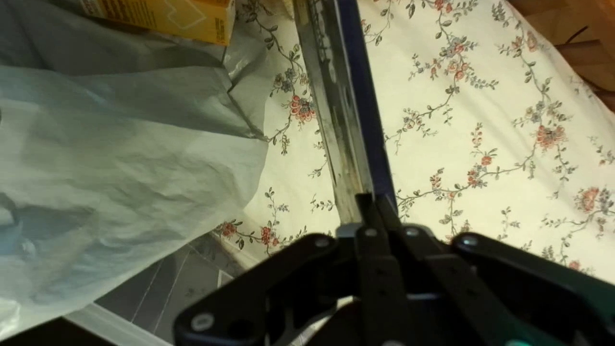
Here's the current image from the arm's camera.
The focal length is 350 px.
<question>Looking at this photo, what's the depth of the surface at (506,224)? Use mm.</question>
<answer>The depth is 485 mm.</answer>
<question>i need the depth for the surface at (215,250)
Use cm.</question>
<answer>43.8 cm or so.</answer>
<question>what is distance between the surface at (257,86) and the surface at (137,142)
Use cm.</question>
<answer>Best guess: 15.6 cm.</answer>
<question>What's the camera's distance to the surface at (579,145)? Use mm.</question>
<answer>I'd estimate 473 mm.</answer>
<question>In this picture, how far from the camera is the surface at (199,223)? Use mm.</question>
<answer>That's 263 mm.</answer>
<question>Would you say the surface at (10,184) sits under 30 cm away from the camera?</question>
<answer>yes</answer>
